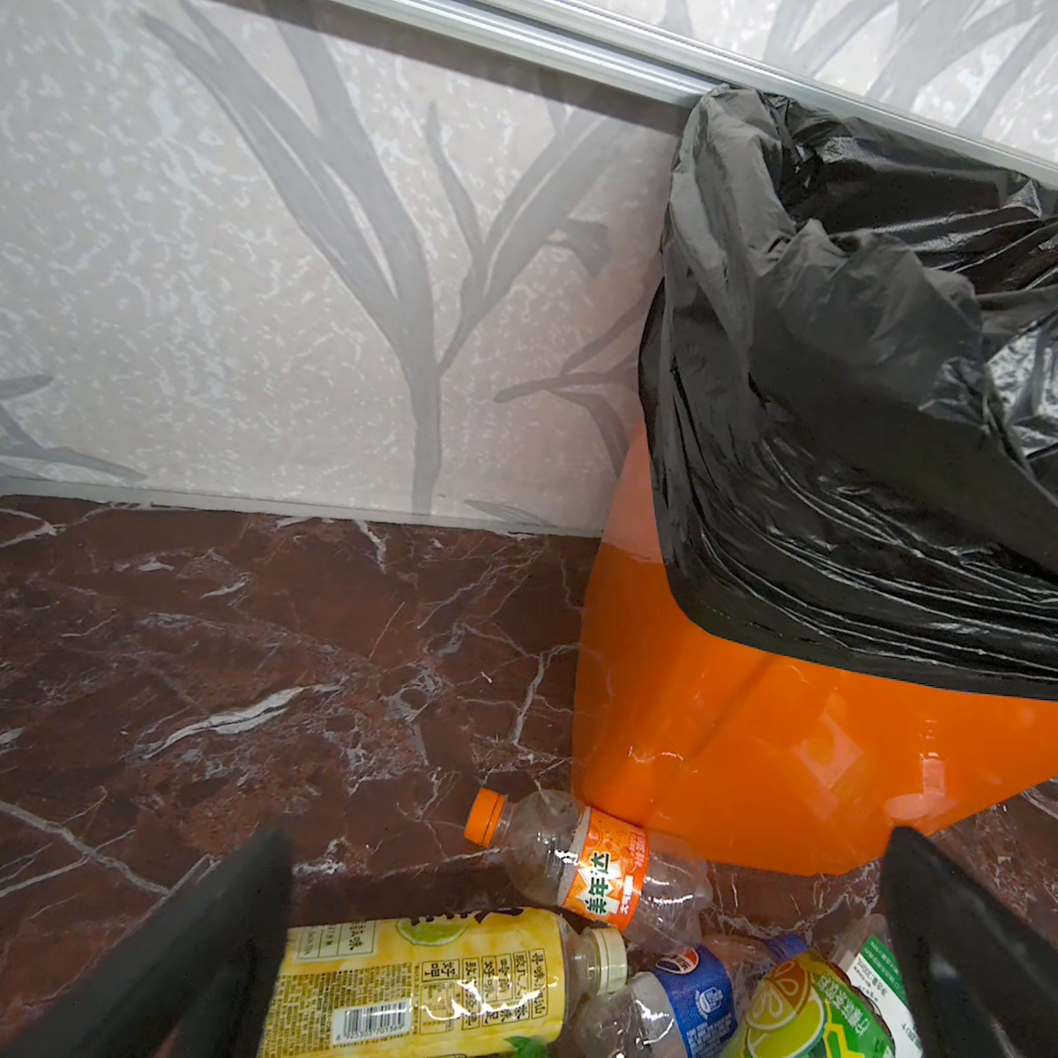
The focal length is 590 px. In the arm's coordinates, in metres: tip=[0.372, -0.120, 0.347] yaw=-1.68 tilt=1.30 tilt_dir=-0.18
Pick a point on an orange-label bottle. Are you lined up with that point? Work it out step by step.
Orange-label bottle: pixel (599, 871)
Going straight down, the gripper lands: below the picture
Error right in the picture ~ 0.081 m
Error up in the picture ~ 0.096 m
Picture right, in the arm's axes = (cos(yaw), sin(yaw)) = (cos(-1.68), sin(-1.68)) = (-0.109, -0.994)
Picture up, in the arm's axes = (-sin(yaw), cos(yaw)) = (0.994, -0.109)
Move = error right * picture right + error up * picture up = 0.081 * (-0.109, -0.994) + 0.096 * (0.994, -0.109) = (0.087, -0.091) m
Target = tip + move = (0.372, -0.120) + (0.087, -0.091) = (0.459, -0.211) m
Length of the move = sqrt(0.087**2 + (-0.091)**2) = 0.126 m
Lined up (within 0.02 m)? 0.126 >= 0.02, so no
